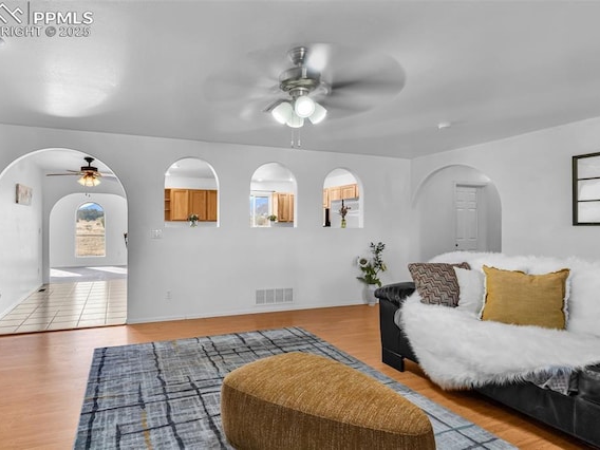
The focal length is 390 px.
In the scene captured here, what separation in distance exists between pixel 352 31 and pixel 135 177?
361 cm

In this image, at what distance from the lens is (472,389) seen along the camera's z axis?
274 centimetres

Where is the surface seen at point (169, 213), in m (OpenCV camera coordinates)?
(-2.94, -0.25, 8.87)

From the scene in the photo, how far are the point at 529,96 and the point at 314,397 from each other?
3.05 m

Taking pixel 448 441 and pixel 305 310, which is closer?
pixel 448 441

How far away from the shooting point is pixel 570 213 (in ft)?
13.6

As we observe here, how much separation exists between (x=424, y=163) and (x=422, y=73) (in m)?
3.53

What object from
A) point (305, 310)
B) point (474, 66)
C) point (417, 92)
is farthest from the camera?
point (305, 310)

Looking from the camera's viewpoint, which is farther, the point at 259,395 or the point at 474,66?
the point at 474,66

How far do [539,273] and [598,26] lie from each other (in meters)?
1.67

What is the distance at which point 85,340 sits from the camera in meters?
4.17

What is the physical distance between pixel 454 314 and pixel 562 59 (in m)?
1.88

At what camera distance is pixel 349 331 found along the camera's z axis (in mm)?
4583

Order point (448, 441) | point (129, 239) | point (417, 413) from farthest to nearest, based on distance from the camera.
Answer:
1. point (129, 239)
2. point (448, 441)
3. point (417, 413)

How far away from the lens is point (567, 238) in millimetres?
4168

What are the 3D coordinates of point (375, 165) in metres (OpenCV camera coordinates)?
(1.21, -0.96, 6.31)

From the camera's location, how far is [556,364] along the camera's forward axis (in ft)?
7.22

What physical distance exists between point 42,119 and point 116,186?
6113mm

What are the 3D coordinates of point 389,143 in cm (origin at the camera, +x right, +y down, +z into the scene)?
(121, -111, 534)

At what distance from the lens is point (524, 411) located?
2412 millimetres

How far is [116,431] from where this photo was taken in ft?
7.63

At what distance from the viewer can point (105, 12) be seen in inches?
79.6

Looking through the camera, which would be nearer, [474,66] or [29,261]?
[474,66]
